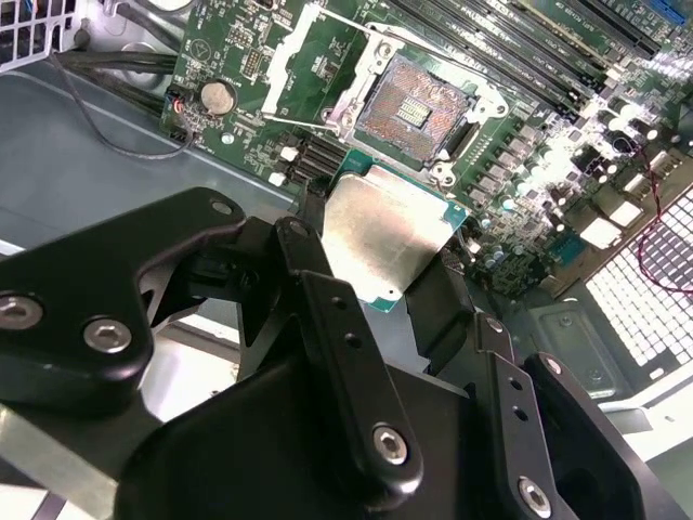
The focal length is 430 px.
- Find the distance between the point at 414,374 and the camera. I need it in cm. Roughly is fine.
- Around 9 centimeters.
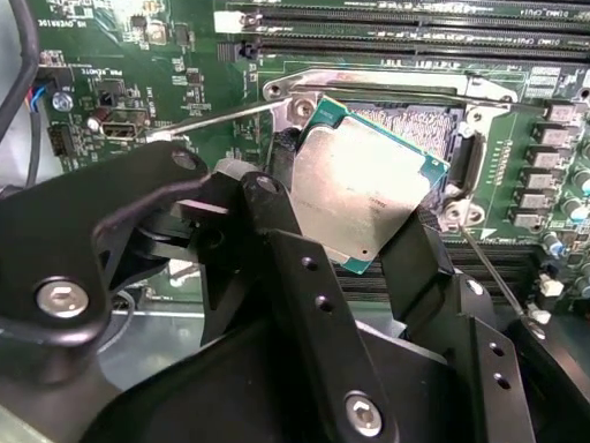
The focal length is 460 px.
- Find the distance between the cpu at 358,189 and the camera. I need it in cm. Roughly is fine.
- Around 15 centimeters.
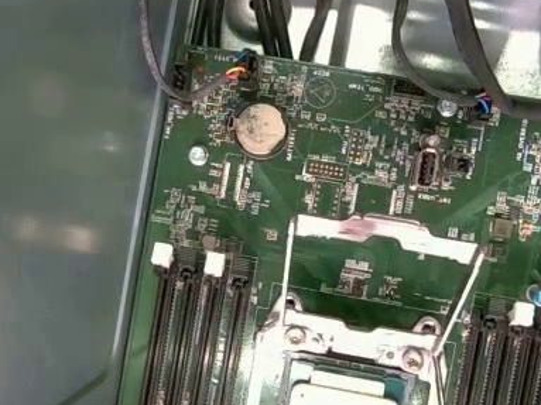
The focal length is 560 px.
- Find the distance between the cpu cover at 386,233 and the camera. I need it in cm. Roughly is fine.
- Around 22 centimeters.
